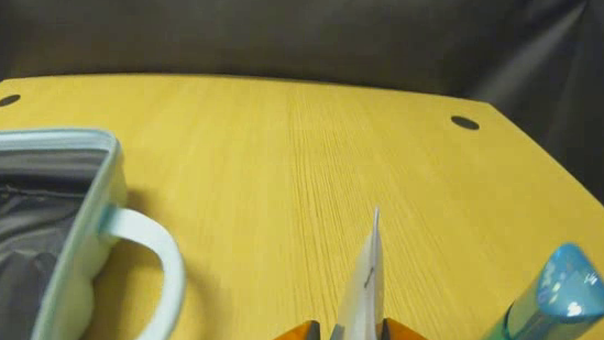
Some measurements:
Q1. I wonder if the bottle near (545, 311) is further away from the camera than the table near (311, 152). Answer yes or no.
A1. No

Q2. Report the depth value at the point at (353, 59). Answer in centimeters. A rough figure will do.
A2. 61 centimeters

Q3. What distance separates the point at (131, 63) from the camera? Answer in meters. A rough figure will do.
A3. 0.58 meters

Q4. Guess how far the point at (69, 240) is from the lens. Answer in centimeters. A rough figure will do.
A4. 17 centimeters

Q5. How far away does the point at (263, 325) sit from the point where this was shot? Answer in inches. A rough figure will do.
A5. 8 inches

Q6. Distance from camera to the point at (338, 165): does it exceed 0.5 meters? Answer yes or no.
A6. No

